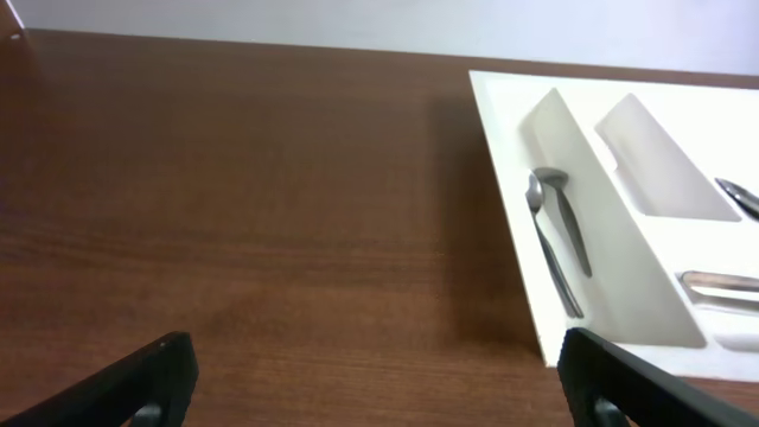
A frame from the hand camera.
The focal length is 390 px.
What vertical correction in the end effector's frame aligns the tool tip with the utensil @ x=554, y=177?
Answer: It's 55 millimeters down in the gripper's frame.
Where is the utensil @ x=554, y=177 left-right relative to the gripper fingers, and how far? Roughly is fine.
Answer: Just about 162 millimeters to the right.
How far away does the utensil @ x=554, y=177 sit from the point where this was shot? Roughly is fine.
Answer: Around 360 millimeters.
